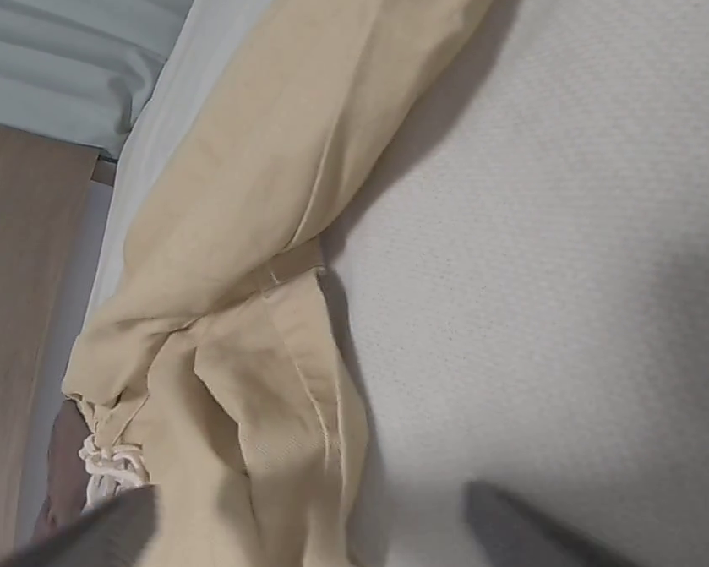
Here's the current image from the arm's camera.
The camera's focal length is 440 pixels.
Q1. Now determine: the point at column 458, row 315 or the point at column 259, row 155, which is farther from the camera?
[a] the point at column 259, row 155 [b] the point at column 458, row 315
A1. a

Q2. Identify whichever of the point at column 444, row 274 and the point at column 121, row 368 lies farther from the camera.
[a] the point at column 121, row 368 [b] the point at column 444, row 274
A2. a

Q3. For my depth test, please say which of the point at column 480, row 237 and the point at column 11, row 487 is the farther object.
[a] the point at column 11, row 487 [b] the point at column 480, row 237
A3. a

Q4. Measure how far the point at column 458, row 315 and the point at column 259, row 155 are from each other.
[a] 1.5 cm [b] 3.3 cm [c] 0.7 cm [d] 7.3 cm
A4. d

